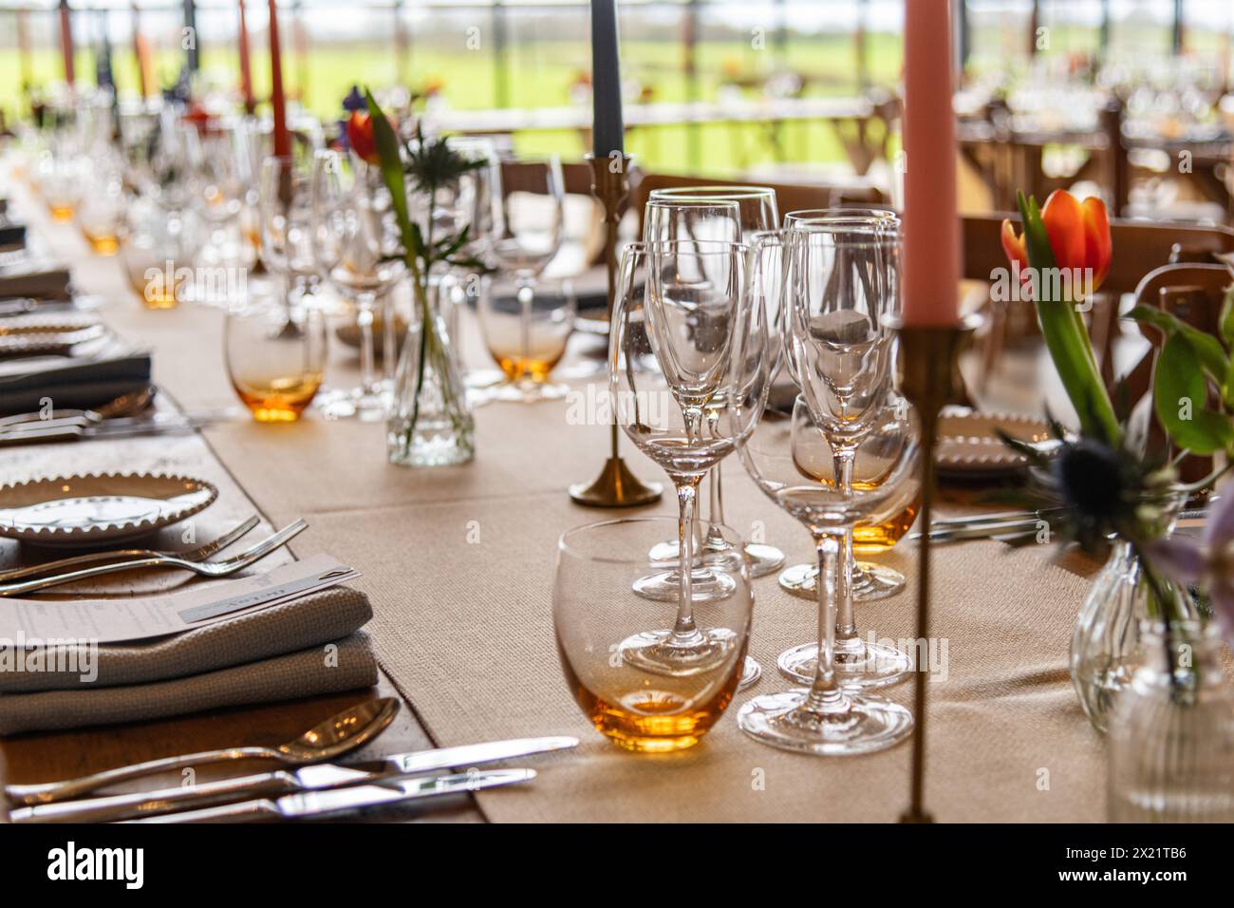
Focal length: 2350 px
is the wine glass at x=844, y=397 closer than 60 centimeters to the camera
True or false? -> False
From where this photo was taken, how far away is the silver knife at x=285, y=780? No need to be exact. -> The silver knife at x=285, y=780 sits about 94 centimeters away.
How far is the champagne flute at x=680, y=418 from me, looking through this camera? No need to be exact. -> The champagne flute at x=680, y=418 sits about 112 centimeters away.
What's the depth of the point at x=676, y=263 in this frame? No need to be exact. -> About 106 centimeters.
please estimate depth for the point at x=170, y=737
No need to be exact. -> The point at x=170, y=737 sits about 101 centimeters away.
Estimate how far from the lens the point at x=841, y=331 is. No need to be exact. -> 107 centimeters from the camera.
